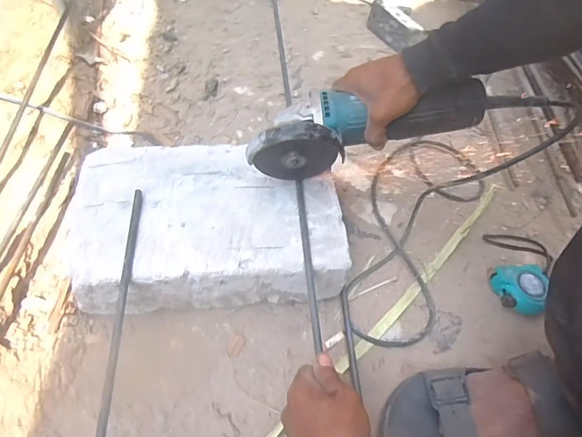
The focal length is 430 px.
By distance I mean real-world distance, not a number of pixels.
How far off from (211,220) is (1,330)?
27.1cm

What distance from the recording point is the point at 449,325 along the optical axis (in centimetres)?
56.1

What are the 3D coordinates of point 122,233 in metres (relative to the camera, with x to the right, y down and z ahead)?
(-0.194, 0.018, 0.494)

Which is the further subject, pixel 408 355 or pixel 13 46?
pixel 13 46

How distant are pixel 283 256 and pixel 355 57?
0.575 m

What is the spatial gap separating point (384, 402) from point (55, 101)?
68.1 cm

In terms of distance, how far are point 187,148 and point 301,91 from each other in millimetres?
332

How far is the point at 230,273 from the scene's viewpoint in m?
0.478

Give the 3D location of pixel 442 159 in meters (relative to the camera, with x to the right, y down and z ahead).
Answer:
(0.257, -0.101, 0.729)

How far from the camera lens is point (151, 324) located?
0.538m

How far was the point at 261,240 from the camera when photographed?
50.1cm

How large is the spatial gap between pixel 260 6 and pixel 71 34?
425 millimetres

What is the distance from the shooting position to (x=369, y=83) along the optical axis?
1.544 feet

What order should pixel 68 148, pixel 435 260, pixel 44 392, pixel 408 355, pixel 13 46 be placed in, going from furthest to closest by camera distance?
pixel 13 46
pixel 68 148
pixel 435 260
pixel 408 355
pixel 44 392

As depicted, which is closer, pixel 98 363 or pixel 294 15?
pixel 98 363

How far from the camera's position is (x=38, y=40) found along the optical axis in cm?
78.9

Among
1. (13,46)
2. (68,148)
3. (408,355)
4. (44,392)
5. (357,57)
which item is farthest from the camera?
(357,57)

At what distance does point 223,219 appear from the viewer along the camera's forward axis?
51.2 centimetres

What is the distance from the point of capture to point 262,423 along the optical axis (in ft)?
1.569

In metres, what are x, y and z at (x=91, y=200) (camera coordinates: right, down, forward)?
(-0.241, -0.022, 0.518)

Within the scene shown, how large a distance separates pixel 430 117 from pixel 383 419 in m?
0.341

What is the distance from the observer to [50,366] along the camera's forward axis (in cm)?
48.8

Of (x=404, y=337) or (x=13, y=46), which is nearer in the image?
(x=404, y=337)
